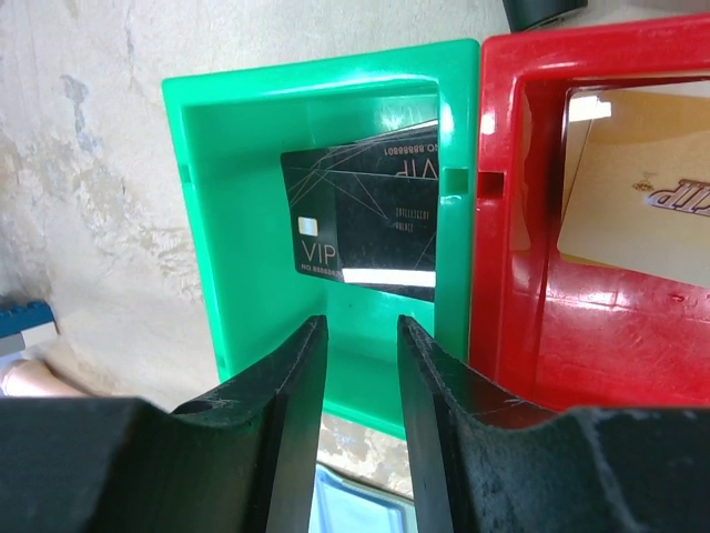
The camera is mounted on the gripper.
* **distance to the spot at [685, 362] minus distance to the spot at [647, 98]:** 4.6cm
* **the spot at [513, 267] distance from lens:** 12.3cm
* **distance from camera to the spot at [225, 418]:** 6.5cm
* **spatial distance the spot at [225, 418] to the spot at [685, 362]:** 18.3cm
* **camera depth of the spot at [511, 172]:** 10.8cm
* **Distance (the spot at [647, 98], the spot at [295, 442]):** 13.4cm
